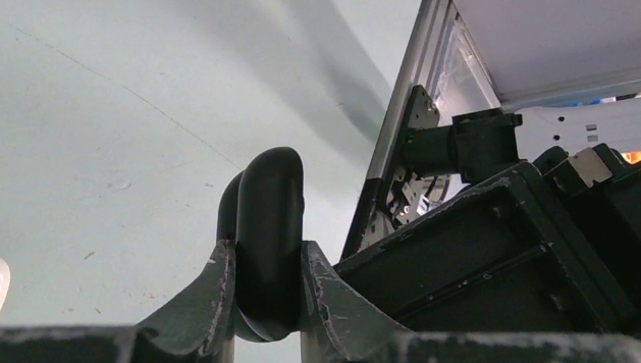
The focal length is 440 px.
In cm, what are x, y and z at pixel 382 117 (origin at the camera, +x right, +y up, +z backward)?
(7.7, 8.1, -57.0)

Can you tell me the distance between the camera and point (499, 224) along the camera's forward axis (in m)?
0.139

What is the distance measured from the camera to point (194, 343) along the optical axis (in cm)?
7.0

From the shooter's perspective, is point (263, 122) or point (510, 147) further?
point (510, 147)

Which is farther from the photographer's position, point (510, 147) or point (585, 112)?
point (510, 147)

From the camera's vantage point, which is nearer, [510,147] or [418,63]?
[510,147]

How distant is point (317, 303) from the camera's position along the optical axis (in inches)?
3.71

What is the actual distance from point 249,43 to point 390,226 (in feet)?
0.931

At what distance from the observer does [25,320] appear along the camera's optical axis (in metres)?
0.246

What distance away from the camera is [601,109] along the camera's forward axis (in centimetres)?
43.9

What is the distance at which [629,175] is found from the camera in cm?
11.7

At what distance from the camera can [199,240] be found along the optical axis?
1.136ft

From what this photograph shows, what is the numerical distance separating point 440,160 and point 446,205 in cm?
42.9

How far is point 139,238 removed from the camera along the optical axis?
0.308 metres

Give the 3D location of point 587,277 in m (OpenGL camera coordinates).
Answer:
(0.070, -0.026, -0.121)

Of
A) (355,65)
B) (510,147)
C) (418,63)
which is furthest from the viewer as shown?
(418,63)

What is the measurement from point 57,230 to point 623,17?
80.9 cm

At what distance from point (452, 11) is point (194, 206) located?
1.945 feet

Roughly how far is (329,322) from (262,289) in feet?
0.175

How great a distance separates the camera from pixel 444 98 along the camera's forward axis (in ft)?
2.303

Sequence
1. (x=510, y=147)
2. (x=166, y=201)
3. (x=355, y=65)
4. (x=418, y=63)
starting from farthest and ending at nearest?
(x=418, y=63) > (x=355, y=65) > (x=510, y=147) > (x=166, y=201)

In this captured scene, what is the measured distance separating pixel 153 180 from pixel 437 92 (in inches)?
19.18

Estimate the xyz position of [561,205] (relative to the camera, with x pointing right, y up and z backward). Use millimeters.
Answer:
(67, -7, -128)
